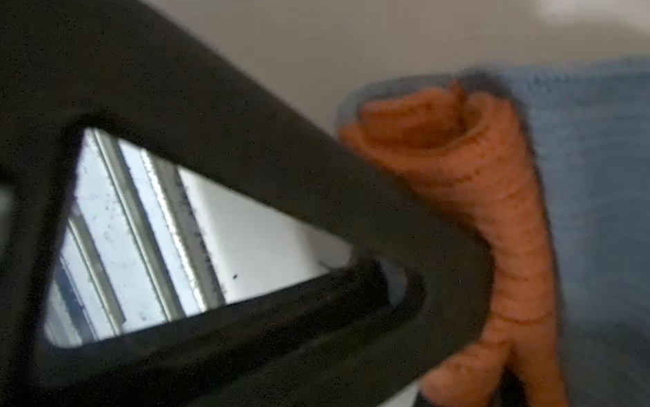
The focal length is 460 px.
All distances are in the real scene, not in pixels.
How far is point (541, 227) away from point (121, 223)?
0.13 metres

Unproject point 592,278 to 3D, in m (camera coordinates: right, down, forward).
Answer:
(0.047, 0.013, 0.075)

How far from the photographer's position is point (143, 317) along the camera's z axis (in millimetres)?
174

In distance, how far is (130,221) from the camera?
160 millimetres

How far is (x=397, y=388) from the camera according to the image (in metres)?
0.07

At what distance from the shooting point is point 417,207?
2.77 inches

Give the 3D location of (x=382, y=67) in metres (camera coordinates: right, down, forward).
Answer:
(0.012, -0.025, 0.090)

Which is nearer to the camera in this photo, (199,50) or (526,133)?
(199,50)

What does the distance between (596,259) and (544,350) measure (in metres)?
0.02

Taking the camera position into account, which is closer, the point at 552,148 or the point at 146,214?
the point at 552,148

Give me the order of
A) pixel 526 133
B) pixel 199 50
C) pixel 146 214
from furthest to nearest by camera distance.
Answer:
1. pixel 146 214
2. pixel 526 133
3. pixel 199 50

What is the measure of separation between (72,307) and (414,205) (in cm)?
15.9

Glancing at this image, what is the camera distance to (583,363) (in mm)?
82

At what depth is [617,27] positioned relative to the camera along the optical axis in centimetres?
6.0

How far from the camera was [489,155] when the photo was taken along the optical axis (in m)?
0.07

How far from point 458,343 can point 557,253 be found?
2.2 cm

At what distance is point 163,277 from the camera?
0.16 meters

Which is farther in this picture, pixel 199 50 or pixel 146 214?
pixel 146 214

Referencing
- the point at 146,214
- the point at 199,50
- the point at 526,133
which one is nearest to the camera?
the point at 199,50

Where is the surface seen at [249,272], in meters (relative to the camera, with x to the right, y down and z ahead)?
(-0.017, 0.016, 0.139)

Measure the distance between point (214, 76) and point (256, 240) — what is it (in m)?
0.08

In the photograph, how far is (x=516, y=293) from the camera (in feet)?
0.26
